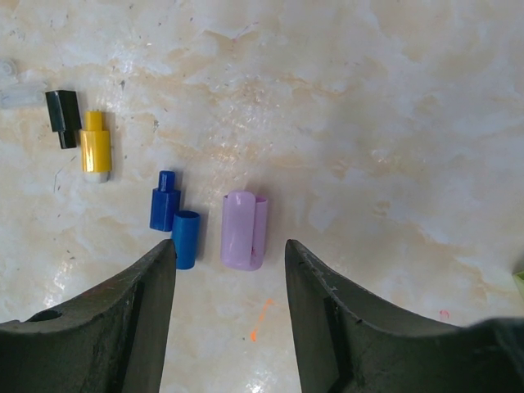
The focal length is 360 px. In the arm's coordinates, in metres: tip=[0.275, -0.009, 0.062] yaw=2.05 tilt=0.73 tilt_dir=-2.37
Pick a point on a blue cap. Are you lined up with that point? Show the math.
Blue cap: at (166, 196)
Going straight down, the gripper lands at: (248, 227)
Offset right in the image ≈ -0.047 m
Offset up in the image ≈ 0.013 m
Image right, in the arm's axes = (cos(yaw), sin(yaw)) = (cos(2.05), sin(2.05)) = (-0.461, 0.887)
Image up, in the arm's axes = (-sin(yaw), cos(yaw)) = (-0.887, -0.461)
Move = offset right · image right + offset up · image up = -0.047 · (-0.461, 0.887) + 0.013 · (-0.887, -0.461) = (0.010, -0.048) m
Goal = tip + move = (0.275, -0.009) + (0.010, -0.048) = (0.285, -0.057) m
Length of the move = √(0.010² + (-0.048)²) = 0.049 m
Lined up (within 0.02 m)? 0.049 ≥ 0.02, so no
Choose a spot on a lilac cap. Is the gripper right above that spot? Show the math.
Lilac cap: at (246, 208)
Going straight down, the gripper lands at: (248, 227)
Offset right in the image ≈ -0.002 m
Offset up in the image ≈ 0.010 m
Image right, in the arm's axes = (cos(yaw), sin(yaw)) = (cos(2.05), sin(2.05)) = (-0.461, 0.887)
Image up, in the arm's axes = (-sin(yaw), cos(yaw)) = (-0.887, -0.461)
Move = offset right · image right + offset up · image up = -0.002 · (-0.461, 0.887) + 0.010 · (-0.887, -0.461) = (-0.008, -0.006) m
Goal = tip + move = (0.275, -0.009) + (-0.008, -0.006) = (0.267, -0.015) m
Length of the move = √((-0.008)² + (-0.006)²) = 0.010 m
Lined up (within 0.02 m)? 0.010 < 0.02, so yes
